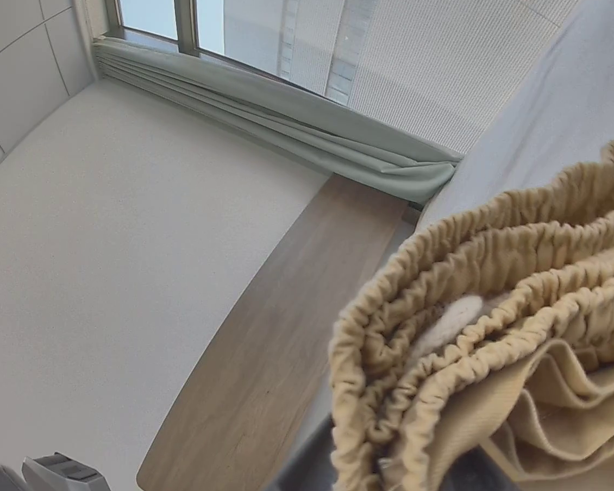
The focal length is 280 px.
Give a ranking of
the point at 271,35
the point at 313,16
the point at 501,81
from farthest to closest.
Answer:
the point at 271,35
the point at 313,16
the point at 501,81

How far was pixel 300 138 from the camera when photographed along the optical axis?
1.217 meters

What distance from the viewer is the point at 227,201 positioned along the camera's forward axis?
1.291 metres

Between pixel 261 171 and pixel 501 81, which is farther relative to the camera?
pixel 261 171

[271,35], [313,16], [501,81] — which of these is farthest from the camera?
[271,35]

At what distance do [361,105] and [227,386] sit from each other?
4.035 ft

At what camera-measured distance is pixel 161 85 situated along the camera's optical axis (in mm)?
1503

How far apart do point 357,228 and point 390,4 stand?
0.889 meters

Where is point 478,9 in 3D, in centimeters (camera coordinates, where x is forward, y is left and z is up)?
(63.7, -50.0, 79.3)

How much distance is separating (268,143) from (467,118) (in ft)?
2.942

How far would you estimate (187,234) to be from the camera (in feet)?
3.941

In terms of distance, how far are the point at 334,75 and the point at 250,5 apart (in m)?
0.546

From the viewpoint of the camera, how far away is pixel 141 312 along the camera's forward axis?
3.381 feet

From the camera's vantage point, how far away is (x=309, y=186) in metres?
1.343

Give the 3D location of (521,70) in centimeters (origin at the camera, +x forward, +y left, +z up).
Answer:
(67.9, -68.8, 62.2)

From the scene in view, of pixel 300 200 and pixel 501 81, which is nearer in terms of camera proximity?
pixel 501 81

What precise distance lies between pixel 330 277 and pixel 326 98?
2.753ft

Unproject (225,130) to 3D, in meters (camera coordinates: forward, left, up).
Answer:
(1.536, 0.470, 0.624)

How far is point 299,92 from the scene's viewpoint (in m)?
1.114

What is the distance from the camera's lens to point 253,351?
3.062 ft

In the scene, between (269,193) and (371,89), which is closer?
(371,89)

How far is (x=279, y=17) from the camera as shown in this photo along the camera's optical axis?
3.542 feet

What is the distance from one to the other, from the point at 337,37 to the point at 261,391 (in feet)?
4.426
